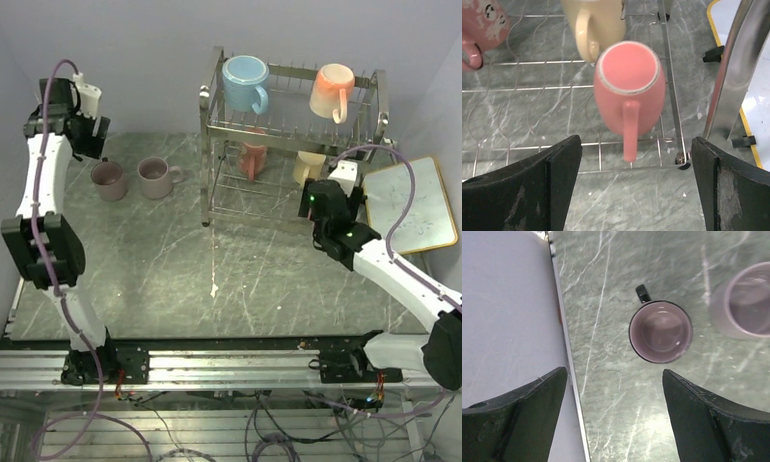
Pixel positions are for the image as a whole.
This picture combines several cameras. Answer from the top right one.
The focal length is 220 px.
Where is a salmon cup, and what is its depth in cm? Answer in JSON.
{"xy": [629, 85], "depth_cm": 19.6}
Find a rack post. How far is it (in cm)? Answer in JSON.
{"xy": [743, 66], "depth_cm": 13.0}
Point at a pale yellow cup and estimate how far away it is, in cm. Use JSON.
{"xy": [593, 4], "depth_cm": 23.8}
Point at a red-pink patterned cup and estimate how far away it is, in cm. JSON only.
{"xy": [478, 15], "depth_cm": 26.4}
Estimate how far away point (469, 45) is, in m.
0.28
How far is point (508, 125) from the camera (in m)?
0.33
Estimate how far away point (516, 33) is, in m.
0.37
